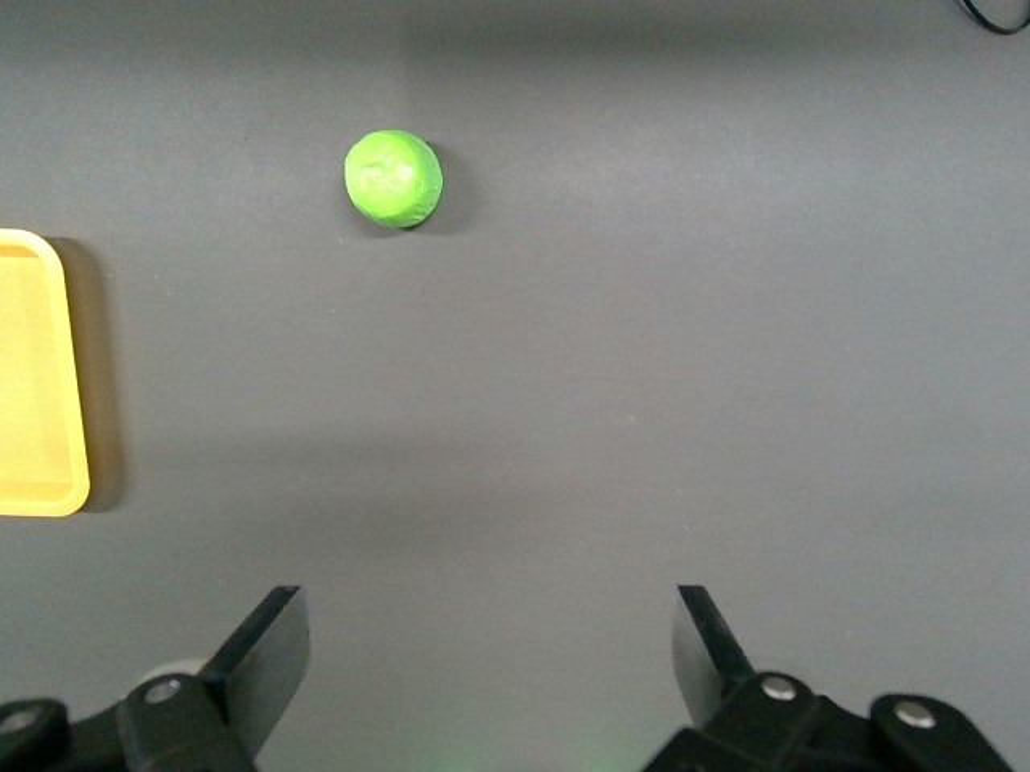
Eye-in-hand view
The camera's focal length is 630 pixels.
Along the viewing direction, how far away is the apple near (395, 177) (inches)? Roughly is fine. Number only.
19

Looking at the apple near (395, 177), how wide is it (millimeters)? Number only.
80

